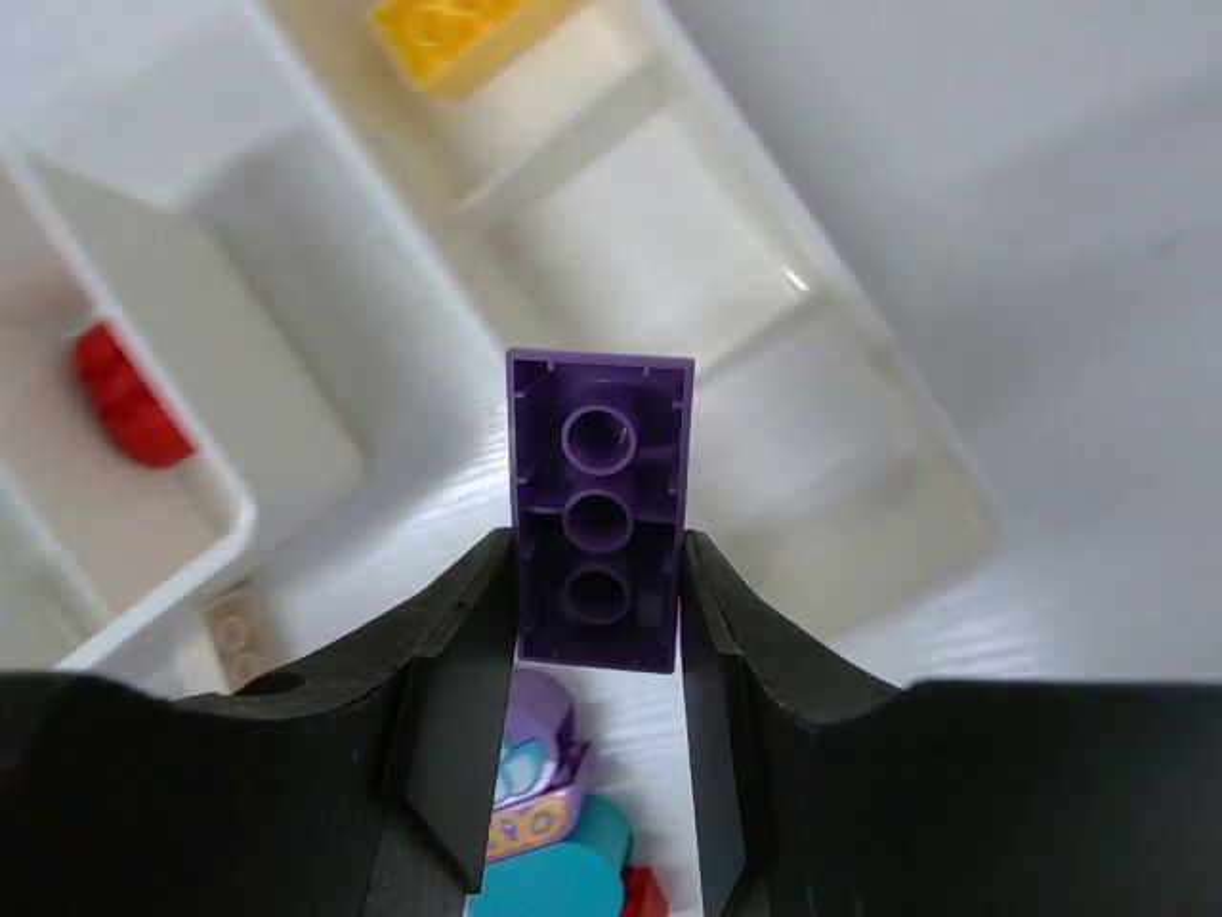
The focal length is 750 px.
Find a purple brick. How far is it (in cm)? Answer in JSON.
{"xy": [600, 421], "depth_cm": 13.7}
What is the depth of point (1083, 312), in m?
0.249
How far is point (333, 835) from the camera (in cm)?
6.0
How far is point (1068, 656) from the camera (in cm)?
26.5
